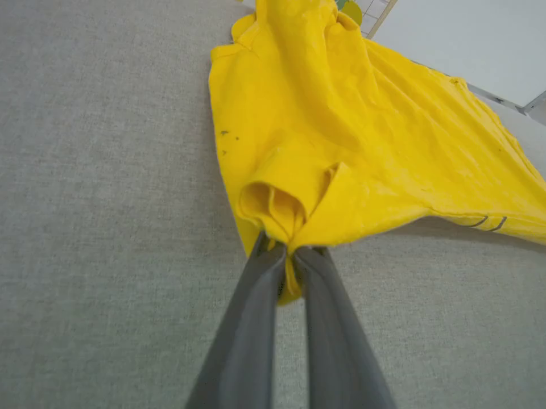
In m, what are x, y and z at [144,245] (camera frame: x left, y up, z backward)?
(0.067, -0.022, -0.147)

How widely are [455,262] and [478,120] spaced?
0.684 ft

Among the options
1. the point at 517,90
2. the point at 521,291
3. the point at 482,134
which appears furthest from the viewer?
the point at 517,90

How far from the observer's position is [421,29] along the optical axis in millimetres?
998

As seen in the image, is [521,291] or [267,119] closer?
[267,119]

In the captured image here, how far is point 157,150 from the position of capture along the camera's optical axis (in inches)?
6.75

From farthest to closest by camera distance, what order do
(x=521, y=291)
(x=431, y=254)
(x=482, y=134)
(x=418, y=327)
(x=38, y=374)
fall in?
(x=482, y=134)
(x=521, y=291)
(x=431, y=254)
(x=418, y=327)
(x=38, y=374)

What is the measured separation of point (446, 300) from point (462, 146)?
0.587ft

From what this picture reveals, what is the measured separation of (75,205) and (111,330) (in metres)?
0.066

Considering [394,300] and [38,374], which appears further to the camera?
[394,300]

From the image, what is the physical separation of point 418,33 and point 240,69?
1.141m

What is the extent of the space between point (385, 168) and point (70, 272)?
0.219 meters

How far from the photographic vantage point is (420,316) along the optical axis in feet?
0.616

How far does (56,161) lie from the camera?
5.90 inches

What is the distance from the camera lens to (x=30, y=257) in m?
0.129

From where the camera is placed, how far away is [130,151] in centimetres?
16.6

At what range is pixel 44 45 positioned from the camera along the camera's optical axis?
180 millimetres

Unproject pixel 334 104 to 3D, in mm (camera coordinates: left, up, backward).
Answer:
(-49, 80, -216)

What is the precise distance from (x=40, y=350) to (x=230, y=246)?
0.311 feet

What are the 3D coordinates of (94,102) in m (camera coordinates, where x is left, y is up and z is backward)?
(0.113, 0.065, -0.173)

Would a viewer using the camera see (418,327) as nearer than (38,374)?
No

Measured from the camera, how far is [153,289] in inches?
5.53

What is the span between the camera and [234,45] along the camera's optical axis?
23.3 cm
